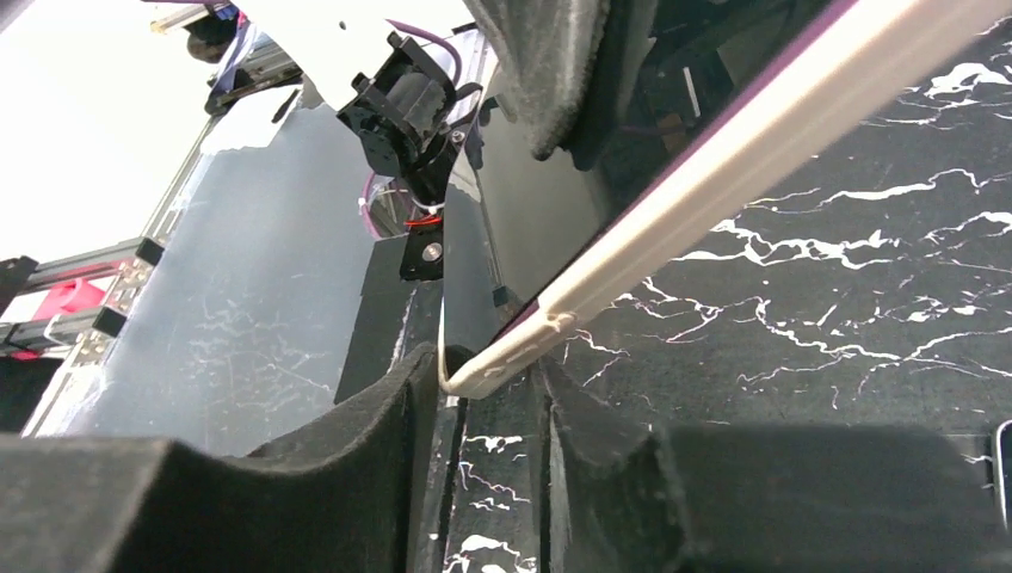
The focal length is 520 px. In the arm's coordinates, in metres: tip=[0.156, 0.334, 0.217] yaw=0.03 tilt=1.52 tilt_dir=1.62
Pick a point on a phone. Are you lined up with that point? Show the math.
Phone: pixel (764, 74)
Where the gripper would land if lowered vertically: (623, 513)
Error right in the picture ≈ 0.068 m
Error up in the picture ≈ -0.031 m (as if seen from straight overhead; perspective puts the point's pixel above the landing spot)
Picture right, in the arm's axes = (cos(yaw), sin(yaw)) = (cos(0.03), sin(0.03)) = (1.000, 0.030)
Picture up, in the arm's axes = (-sin(yaw), cos(yaw)) = (-0.030, 1.000)
Move = error right × picture right + error up × picture up = 0.068 × (1.000, 0.030) + (-0.031) × (-0.030, 1.000) = (0.069, -0.029) m
Goal = tip + move = (0.156, 0.334) + (0.069, -0.029) = (0.225, 0.305) m
Length of the move = √(0.069² + (-0.029)²) = 0.075 m
Lined up (within 0.02 m)? 0.075 ≥ 0.02, so no
